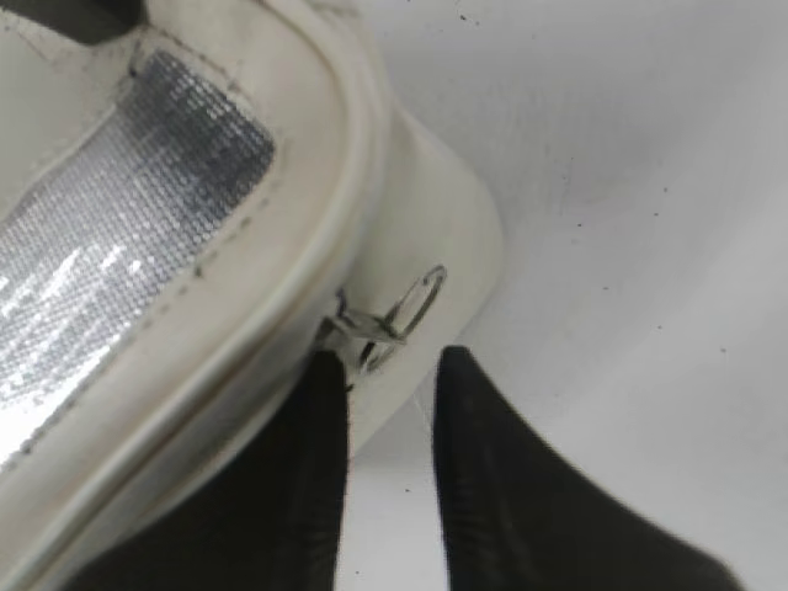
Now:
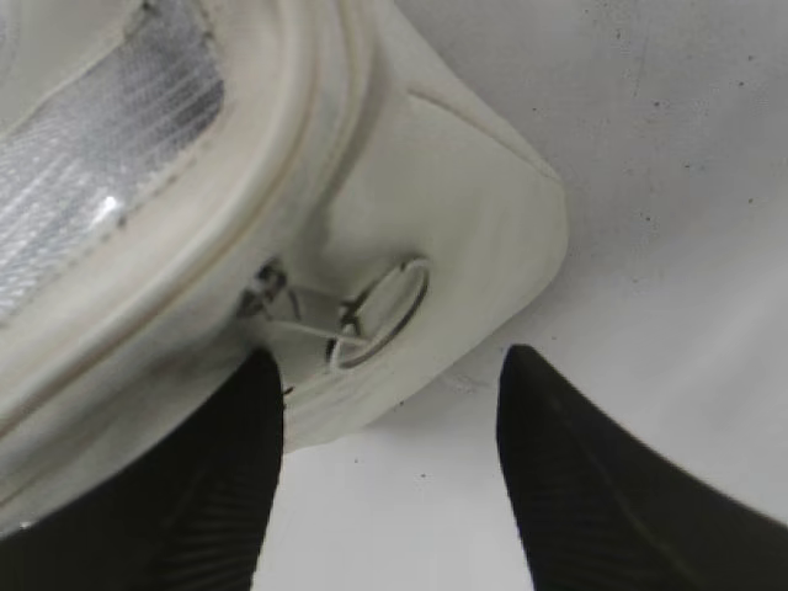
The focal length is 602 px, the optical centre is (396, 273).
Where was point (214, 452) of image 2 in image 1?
on the gripper
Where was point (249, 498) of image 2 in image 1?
on the gripper
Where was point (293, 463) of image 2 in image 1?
hidden
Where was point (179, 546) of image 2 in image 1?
on the gripper
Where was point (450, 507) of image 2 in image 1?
out of view
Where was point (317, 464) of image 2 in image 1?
hidden
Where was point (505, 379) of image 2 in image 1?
on the gripper
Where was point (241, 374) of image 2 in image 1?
on the gripper
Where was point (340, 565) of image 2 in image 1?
out of view
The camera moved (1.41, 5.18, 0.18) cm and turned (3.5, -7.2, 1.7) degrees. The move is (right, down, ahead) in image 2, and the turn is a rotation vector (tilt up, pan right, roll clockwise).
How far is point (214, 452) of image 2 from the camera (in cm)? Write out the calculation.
Same point in image 1: it moves with the camera, so can't triangulate
Depth ≈ 8.3 cm
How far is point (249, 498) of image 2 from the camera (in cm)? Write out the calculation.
Same point in image 1: it moves with the camera, so can't triangulate
Depth ≈ 9.8 cm
